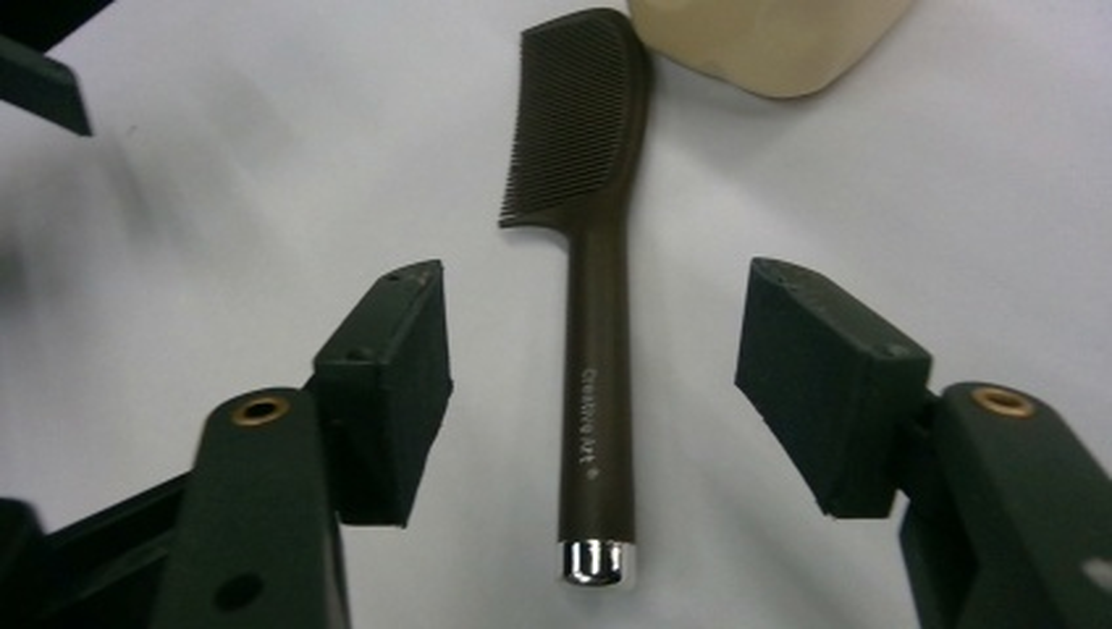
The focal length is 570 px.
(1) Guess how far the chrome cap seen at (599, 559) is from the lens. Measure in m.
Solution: approx. 0.127 m
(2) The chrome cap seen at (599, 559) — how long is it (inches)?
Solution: approx. 0.6 in
